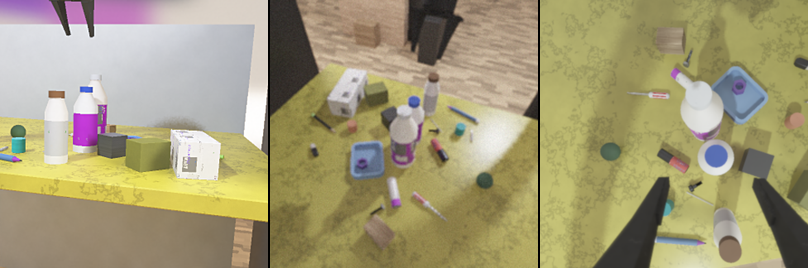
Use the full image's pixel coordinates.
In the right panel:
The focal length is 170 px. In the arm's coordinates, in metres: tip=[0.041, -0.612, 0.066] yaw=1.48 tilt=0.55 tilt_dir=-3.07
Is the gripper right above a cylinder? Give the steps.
Cylinder: pixel (669, 207)
Going straight down, the gripper lands at: (712, 171)
Gap right in the picture ≈ -0.084 m
Gap up in the picture ≈ -0.077 m
Picture right, in the arm's axes = (cos(yaw), sin(yaw)) = (cos(1.48), sin(1.48)) = (0.091, 0.996)
Picture up, in the arm's axes = (-sin(yaw), cos(yaw)) = (-0.996, 0.091)
Move = gap right × picture right + gap up × picture up = -0.084 × (0.091, 0.996) + (-0.077) × (-0.996, 0.091) = (0.069, -0.091) m
Goal = tip + move = (0.041, -0.612) + (0.069, -0.091) = (0.110, -0.703) m
Distance to move = √(0.069² + (-0.091)²) = 0.114 m
Lined up (within 0.02 m)? 0.114 ≥ 0.02, so no
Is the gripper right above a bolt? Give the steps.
Bolt: pixel (694, 186)
Going straight down, the gripper lands at: (712, 171)
Gap right in the picture ≈ -0.036 m
Gap up in the picture ≈ -0.038 m
Picture right, in the arm's axes = (cos(yaw), sin(yaw)) = (cos(1.48), sin(1.48)) = (0.091, 0.996)
Picture up, in the arm's axes = (-sin(yaw), cos(yaw)) = (-0.996, 0.091)
Move = gap right × picture right + gap up × picture up = -0.036 × (0.091, 0.996) + (-0.038) × (-0.996, 0.091) = (0.035, -0.039) m
Goal = tip + move = (0.041, -0.612) + (0.035, -0.039) = (0.076, -0.651) m
Distance to move = √(0.035² + (-0.039)²) = 0.052 m
Lined up (within 0.02 m)? 0.052 ≥ 0.02, so no
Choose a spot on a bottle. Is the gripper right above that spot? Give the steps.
Bottle: pixel (715, 157)
Going straight down, the gripper lands at: (712, 171)
Gap right in the picture ≈ 0.005 m
Gap up in the picture ≈ 0.020 m
Picture right, in the arm's axes = (cos(yaw), sin(yaw)) = (cos(1.48), sin(1.48)) = (0.091, 0.996)
Picture up, in the arm's axes = (-sin(yaw), cos(yaw)) = (-0.996, 0.091)
Move = gap right × picture right + gap up × picture up = 0.005 × (0.091, 0.996) + 0.020 × (-0.996, 0.091) = (-0.019, 0.007) m
Goal = tip + move = (0.041, -0.612) + (-0.019, 0.007) = (0.022, -0.605) m
Distance to move = √((-0.019)² + 0.007²) = 0.02025 m
Lined up (within 0.02 m)? 0.02025 ≥ 0.02, so no
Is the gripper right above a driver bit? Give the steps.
Driver bit: pixel (700, 198)
Going straight down, the gripper lands at: (712, 171)
Gap right in the picture ≈ -0.025 m
Gap up in the picture ≈ -0.064 m
Picture right, in the arm's axes = (cos(yaw), sin(yaw)) = (cos(1.48), sin(1.48)) = (0.091, 0.996)
Picture up, in the arm's axes = (-sin(yaw), cos(yaw)) = (-0.996, 0.091)
Move = gap right × picture right + gap up × picture up = -0.025 × (0.091, 0.996) + (-0.064) × (-0.996, 0.091) = (0.061, -0.031) m
Goal = tip + move = (0.041, -0.612) + (0.061, -0.031) = (0.102, -0.643) m
Distance to move = √(0.061² + (-0.031)²) = 0.068 m
Lined up (within 0.02 m)? 0.068 ≥ 0.02, so no
